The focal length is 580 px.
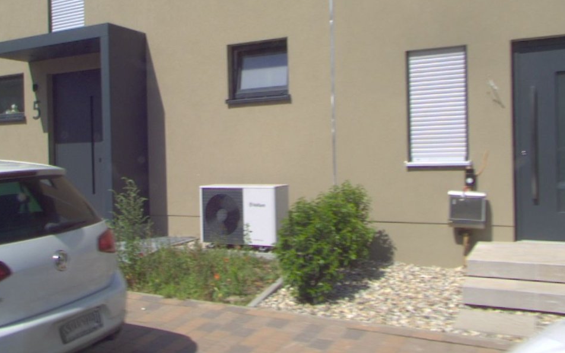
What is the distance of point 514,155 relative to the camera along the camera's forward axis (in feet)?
22.8

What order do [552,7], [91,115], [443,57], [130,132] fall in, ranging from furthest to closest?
[91,115] > [130,132] > [443,57] > [552,7]

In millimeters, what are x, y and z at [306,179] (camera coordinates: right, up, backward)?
(300, -36, -7895)

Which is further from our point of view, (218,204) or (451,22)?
(218,204)

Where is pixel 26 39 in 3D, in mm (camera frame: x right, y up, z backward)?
(-3984, 2053, -8576)

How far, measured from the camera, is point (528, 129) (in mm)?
6976

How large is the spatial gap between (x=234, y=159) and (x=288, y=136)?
888 millimetres

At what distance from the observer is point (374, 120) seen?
7.53 meters

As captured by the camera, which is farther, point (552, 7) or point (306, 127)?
point (306, 127)

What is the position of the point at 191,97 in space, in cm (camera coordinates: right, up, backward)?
(-136, 114, -856)

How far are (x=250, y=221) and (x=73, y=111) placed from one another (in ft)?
13.7

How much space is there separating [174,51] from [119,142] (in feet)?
5.22

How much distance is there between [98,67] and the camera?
923 centimetres

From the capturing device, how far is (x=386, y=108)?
748 centimetres

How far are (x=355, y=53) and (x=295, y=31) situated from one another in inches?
34.6

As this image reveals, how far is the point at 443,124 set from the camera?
7.29m

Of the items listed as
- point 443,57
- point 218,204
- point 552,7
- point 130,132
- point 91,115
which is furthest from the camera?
point 91,115

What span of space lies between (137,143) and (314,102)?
277 cm

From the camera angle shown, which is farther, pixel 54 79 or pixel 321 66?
pixel 54 79

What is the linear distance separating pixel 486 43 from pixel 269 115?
2781 mm

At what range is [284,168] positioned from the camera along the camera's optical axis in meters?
8.03

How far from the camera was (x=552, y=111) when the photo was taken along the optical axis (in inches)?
272

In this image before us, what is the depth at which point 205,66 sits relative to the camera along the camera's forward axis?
8.43 meters
